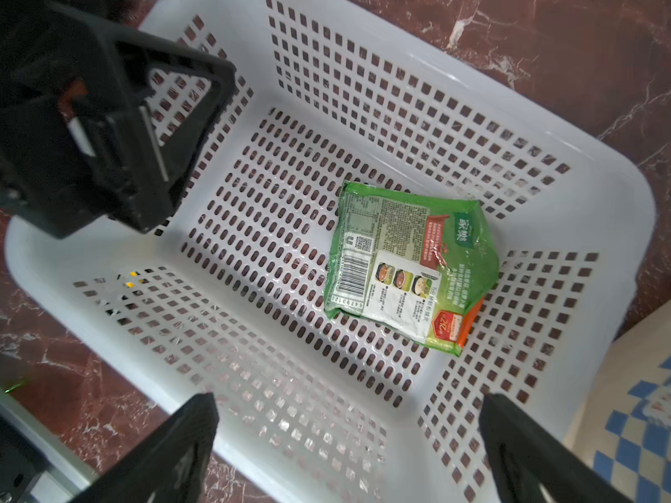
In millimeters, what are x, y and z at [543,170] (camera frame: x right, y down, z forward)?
(145, -52, 191)

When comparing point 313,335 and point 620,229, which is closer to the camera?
point 620,229

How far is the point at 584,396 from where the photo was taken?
0.151 metres

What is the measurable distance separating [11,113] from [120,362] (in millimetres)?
140

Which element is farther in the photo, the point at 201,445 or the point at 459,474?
the point at 459,474

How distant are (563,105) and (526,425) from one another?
32.5cm

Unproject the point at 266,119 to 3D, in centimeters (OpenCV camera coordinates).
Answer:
(-7.2, -12.8, 29.7)

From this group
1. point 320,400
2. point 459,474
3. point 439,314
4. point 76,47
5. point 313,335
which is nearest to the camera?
point 76,47

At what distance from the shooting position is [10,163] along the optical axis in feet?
0.295

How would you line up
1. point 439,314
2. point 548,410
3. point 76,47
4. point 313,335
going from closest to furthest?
1. point 76,47
2. point 548,410
3. point 439,314
4. point 313,335

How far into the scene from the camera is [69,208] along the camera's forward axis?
0.107 metres

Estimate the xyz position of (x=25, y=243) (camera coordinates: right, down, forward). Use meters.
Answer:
(-0.202, -0.005, 0.192)

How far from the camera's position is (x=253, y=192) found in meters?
0.294

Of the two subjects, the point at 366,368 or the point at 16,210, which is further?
the point at 366,368

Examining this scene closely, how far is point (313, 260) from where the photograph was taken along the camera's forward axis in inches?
10.89

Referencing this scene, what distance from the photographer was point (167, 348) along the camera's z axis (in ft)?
0.641

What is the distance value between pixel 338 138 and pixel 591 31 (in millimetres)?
285

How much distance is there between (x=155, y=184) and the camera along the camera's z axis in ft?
0.371

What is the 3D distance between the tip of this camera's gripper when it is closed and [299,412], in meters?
0.131

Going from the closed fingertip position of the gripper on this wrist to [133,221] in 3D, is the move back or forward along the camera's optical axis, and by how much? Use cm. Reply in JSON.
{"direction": "forward", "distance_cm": 2.1}

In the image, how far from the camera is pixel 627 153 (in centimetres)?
26.5

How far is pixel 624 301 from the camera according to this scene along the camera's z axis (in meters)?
0.155

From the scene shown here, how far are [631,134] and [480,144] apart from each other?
0.196 m

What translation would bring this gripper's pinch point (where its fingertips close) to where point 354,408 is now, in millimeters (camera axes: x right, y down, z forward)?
(12, 77, 150)

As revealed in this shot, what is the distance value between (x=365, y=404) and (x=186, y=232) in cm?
23.2

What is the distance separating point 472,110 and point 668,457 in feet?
0.657

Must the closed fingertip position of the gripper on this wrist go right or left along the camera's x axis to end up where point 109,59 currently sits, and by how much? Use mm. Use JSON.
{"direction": "left", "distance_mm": 71}
